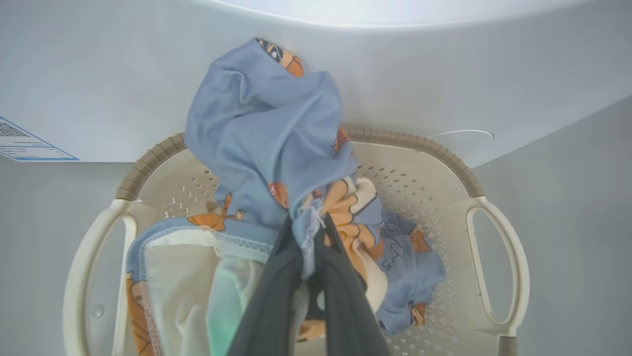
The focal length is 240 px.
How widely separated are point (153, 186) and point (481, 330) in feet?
0.94

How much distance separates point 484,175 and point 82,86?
18.46 inches

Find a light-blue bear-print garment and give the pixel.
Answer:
(266, 124)

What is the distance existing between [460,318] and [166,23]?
303mm

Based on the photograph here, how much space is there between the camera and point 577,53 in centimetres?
13.3

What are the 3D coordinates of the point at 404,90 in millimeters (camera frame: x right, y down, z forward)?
(60, -55, 164)

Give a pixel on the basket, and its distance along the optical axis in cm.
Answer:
(414, 143), 21.7 cm

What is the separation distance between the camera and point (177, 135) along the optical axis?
18.6 centimetres

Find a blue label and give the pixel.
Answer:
(24, 145)

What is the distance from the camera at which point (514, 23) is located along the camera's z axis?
11.7 centimetres

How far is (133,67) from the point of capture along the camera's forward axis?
5.10 inches

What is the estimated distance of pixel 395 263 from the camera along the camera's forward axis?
22.4cm

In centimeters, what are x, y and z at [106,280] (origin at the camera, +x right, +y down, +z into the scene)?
(-24.9, 13.0, 28.6)

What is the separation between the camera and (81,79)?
13.5 centimetres

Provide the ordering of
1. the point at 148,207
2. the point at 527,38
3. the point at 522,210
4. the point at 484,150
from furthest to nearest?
the point at 522,210 → the point at 484,150 → the point at 148,207 → the point at 527,38

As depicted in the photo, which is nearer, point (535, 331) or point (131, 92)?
point (131, 92)

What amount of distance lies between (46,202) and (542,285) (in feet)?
2.14

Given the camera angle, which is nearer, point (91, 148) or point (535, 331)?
point (91, 148)

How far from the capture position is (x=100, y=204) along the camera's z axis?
0.919 feet

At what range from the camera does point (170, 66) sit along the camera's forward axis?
130mm
